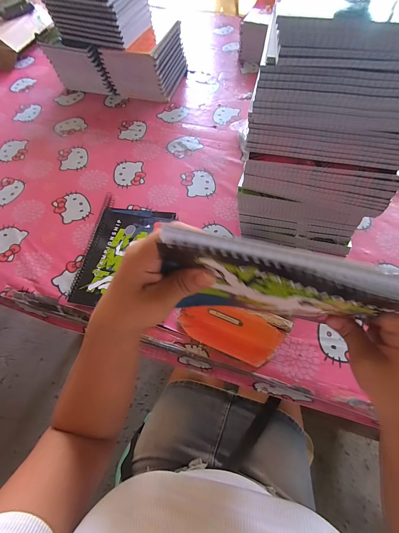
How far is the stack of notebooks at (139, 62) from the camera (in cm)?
73.3
